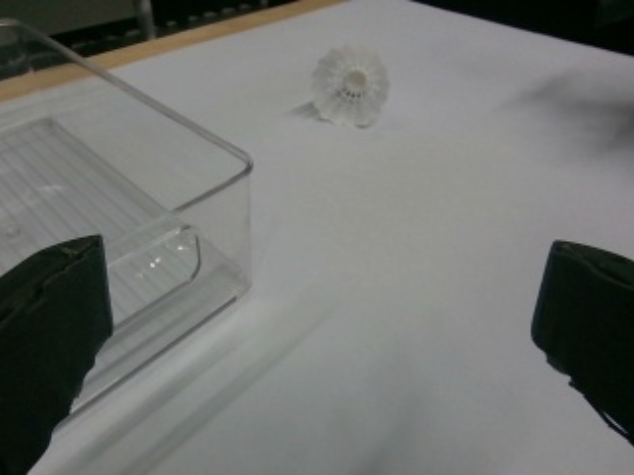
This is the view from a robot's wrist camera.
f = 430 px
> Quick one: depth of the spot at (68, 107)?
0.292 m
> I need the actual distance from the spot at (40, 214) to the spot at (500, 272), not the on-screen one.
0.274 m
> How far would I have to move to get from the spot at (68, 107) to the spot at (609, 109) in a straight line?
0.468 m
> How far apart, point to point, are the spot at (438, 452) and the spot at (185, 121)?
0.180 m
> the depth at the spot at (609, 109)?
0.421 m
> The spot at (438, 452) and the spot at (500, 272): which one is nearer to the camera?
The spot at (438, 452)
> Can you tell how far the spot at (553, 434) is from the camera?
0.186 m
